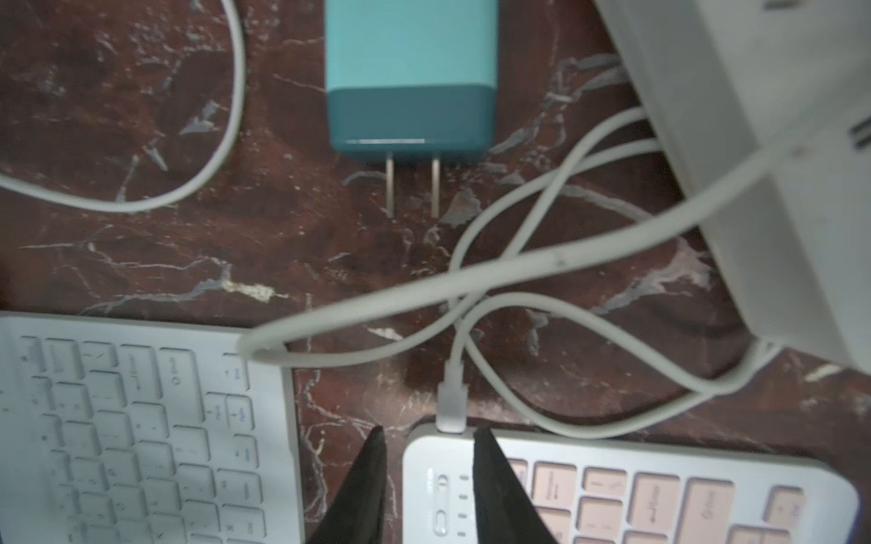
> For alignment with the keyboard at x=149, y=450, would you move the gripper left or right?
Left
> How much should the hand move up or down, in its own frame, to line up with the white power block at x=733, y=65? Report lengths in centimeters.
Up by 9.4 cm
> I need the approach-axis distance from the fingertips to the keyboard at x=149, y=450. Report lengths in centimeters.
1.8 cm
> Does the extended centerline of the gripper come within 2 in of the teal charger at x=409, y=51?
Nope
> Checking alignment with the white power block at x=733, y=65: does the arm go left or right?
Right
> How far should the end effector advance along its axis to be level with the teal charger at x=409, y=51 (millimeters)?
20 mm
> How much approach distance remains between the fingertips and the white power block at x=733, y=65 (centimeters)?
1.0 cm
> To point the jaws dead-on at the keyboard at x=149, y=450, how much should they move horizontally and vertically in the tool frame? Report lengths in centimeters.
Left by 11.6 cm; down by 3.3 cm
